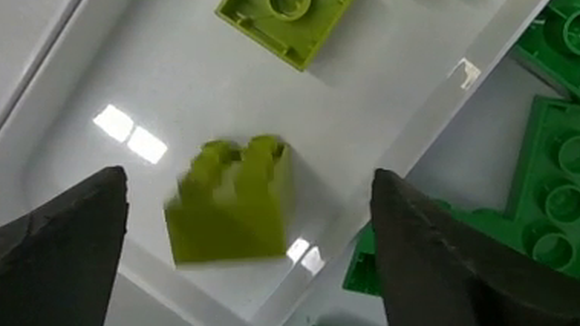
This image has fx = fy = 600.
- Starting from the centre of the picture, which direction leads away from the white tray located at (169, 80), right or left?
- Right.
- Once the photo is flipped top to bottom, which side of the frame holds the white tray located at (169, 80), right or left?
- Left.
